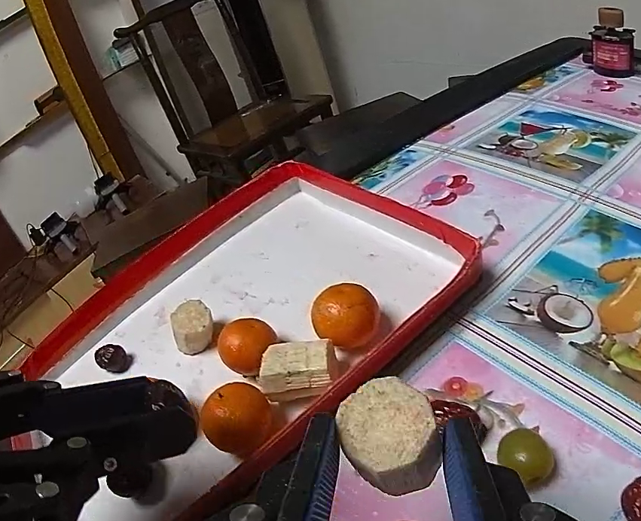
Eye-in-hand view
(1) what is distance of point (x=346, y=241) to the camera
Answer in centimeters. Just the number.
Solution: 33.3
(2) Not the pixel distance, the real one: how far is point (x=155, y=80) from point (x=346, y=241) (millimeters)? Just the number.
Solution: 1526
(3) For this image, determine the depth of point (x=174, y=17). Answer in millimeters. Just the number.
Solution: 1453
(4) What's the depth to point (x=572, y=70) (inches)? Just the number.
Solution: 20.2
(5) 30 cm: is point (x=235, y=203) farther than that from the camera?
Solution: yes
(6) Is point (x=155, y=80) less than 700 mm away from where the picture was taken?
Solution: no
